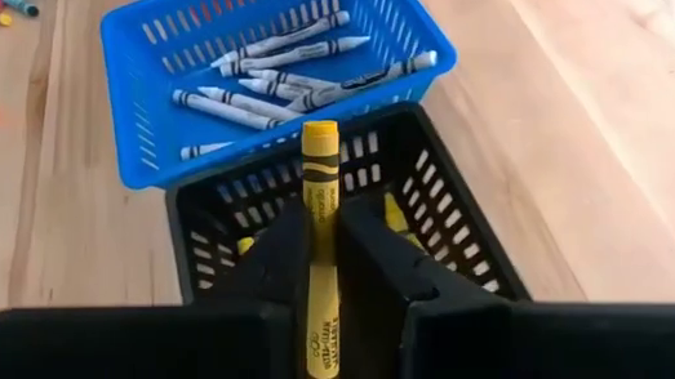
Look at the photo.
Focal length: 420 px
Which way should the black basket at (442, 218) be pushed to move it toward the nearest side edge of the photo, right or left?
right

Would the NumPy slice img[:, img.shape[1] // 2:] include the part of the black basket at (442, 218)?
yes

